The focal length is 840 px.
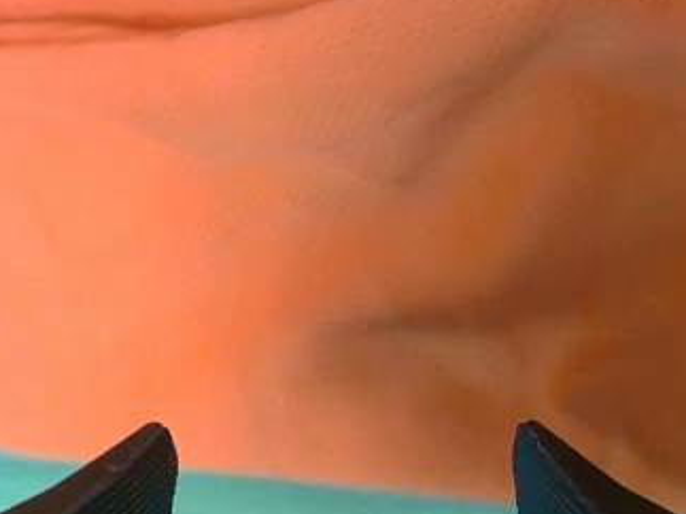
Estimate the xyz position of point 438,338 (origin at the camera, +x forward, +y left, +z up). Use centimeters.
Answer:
(16.5, -1.9, -1.6)

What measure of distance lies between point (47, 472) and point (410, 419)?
0.13 meters

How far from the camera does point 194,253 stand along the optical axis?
0.18 metres

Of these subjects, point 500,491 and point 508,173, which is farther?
point 500,491

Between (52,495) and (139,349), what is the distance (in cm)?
9.7

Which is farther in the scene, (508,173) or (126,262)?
(126,262)

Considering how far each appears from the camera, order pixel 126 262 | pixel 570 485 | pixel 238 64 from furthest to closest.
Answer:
pixel 126 262 > pixel 238 64 > pixel 570 485

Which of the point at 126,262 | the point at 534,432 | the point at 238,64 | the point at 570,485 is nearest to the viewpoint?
the point at 570,485

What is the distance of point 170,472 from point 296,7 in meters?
0.09

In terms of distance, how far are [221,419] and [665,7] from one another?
134 mm

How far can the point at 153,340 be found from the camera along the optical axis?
20.1 centimetres

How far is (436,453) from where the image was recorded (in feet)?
0.59

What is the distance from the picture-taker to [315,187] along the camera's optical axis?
0.537 feet

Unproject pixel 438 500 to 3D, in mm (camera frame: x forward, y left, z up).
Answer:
(186, -22, -55)

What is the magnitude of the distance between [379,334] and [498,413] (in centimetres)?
2.9

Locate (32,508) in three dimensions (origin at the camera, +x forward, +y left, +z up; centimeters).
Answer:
(10.4, 3.9, -3.2)

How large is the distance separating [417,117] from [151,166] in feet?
0.21

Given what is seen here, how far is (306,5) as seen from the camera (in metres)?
0.15

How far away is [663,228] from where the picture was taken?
137 mm

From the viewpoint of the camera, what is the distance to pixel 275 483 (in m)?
0.21

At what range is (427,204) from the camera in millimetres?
154

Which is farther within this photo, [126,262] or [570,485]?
[126,262]

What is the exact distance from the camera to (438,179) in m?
0.15
